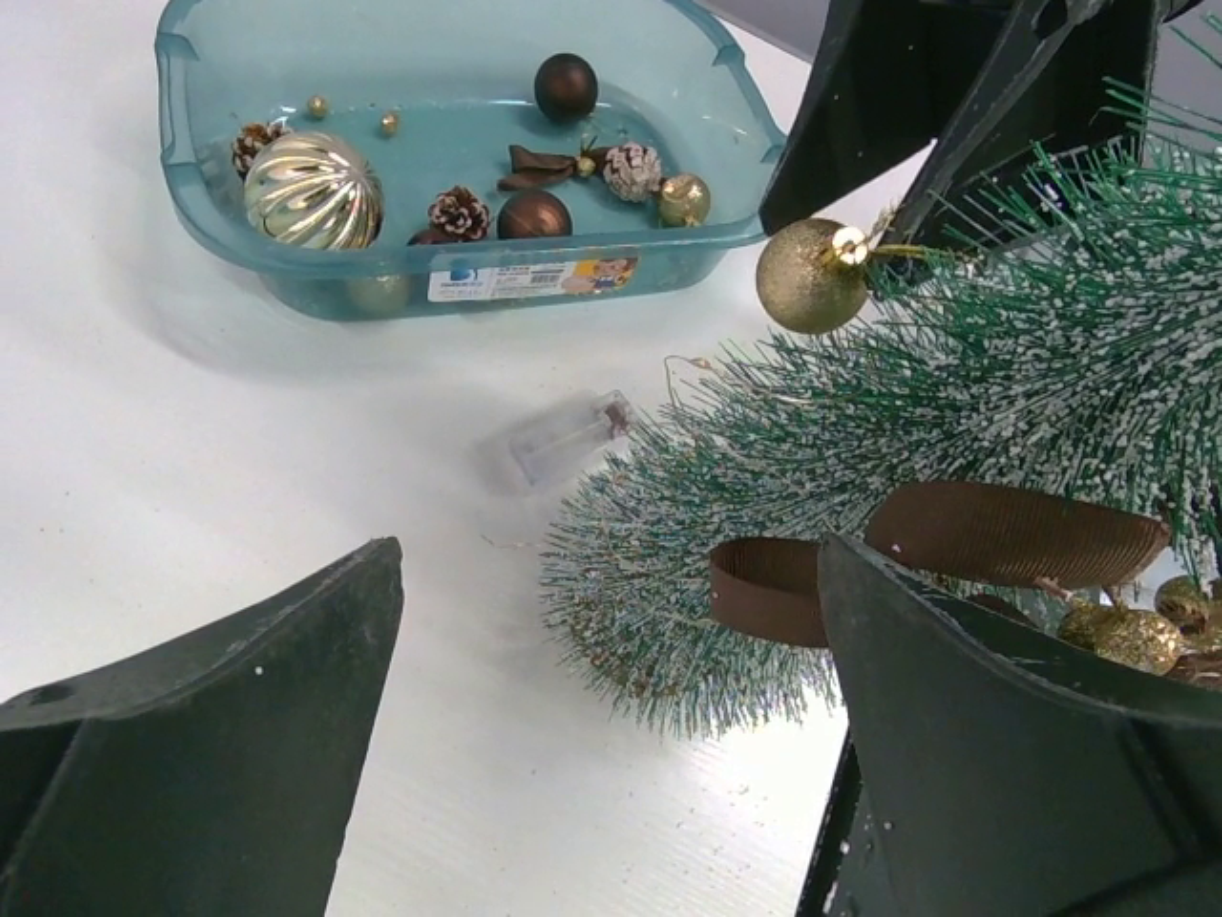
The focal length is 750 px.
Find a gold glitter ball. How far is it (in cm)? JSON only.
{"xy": [812, 291], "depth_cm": 23.7}
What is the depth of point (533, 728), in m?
0.368
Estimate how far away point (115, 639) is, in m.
0.347
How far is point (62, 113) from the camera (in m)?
0.480
